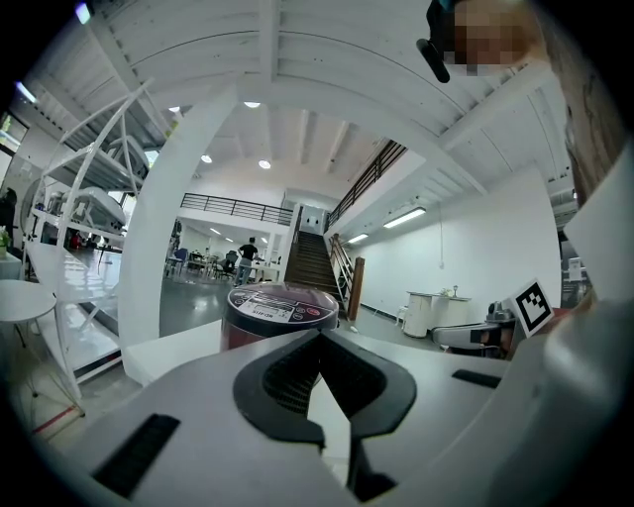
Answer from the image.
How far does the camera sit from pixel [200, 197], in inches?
235 inches.

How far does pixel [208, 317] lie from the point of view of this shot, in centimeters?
166 centimeters.

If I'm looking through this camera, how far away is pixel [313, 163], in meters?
6.95 meters.

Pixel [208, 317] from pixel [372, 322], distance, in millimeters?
2952 millimeters.

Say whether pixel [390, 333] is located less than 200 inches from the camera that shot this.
Yep.

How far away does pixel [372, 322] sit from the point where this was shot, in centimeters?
288 centimeters.

